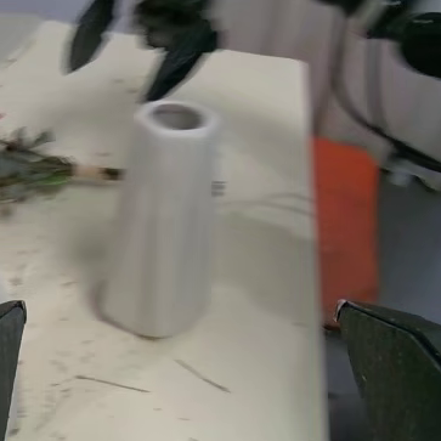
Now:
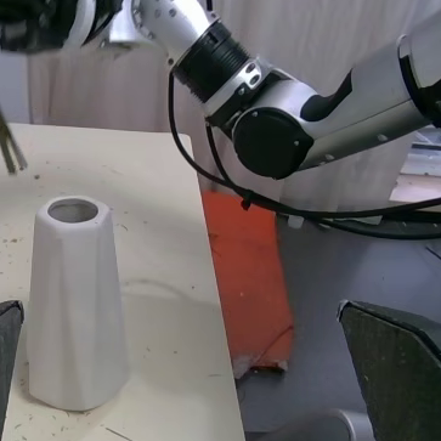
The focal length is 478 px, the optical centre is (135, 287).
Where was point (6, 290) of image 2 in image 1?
[90, 208]
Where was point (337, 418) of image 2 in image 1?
hidden
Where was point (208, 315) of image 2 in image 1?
[301, 259]
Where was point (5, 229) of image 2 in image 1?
[96, 141]
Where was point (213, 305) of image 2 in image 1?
[308, 250]
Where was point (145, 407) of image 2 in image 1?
[220, 345]
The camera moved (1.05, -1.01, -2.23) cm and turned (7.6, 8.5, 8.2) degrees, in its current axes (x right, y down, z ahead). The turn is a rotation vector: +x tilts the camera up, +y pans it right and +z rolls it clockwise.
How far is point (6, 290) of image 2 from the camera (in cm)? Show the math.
In image 1: (90, 208)
Lens distortion: small
Without the rotation = (90, 208) rotated by (-7.6, -8.5, -8.2) degrees = (12, 283)
Shift in y = 283 - 290 = -7 px, too small to triangulate
Estimated depth ~ 42.4 cm
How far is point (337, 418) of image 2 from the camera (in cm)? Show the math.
In image 1: hidden, so can't triangulate
Estimated depth ~ 47.2 cm
